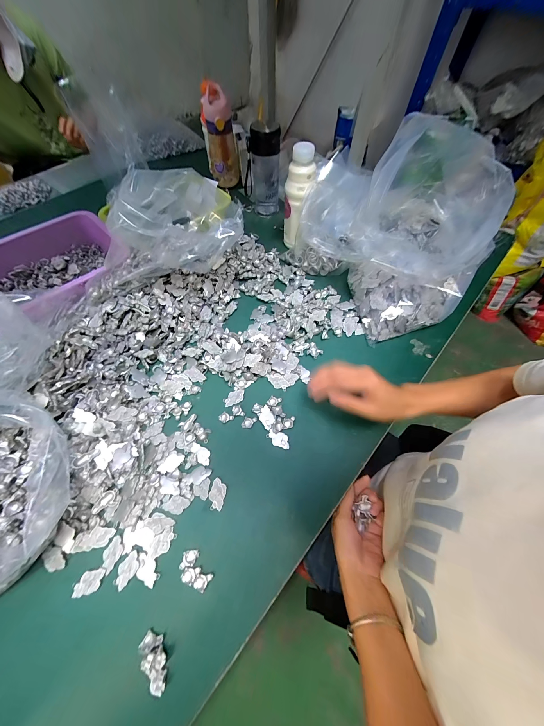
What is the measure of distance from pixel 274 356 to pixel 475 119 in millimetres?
1768

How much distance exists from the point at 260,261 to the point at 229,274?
85mm

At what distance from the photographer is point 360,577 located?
29.8 cm

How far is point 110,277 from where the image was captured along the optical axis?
1.492 feet

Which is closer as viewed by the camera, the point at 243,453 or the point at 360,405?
the point at 360,405

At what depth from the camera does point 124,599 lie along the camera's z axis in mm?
288

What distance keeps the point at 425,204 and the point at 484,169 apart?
98 mm

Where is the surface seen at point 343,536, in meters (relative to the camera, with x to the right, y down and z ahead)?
(0.094, 0.226, 0.324)

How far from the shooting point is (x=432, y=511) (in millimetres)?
203

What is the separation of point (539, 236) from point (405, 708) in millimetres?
1630

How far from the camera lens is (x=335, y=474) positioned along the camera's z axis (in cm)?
36.9

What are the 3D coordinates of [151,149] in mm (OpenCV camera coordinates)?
(-403, -713, 828)

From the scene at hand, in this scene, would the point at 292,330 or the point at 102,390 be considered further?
the point at 292,330

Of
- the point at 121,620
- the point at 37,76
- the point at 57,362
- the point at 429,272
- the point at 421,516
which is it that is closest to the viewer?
the point at 421,516

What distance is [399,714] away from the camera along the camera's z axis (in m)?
0.220

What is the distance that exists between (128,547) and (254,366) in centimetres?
29.5

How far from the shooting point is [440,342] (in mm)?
467

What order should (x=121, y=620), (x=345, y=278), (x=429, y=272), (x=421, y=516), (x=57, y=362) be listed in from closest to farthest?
(x=421, y=516) → (x=121, y=620) → (x=57, y=362) → (x=429, y=272) → (x=345, y=278)

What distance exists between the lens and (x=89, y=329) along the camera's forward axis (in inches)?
17.18

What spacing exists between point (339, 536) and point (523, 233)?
1.540m

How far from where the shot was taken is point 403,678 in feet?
0.783

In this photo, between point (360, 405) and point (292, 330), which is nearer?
point (360, 405)

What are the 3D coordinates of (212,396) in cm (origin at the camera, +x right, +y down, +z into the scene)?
(-10.1, 5.6, 41.8)
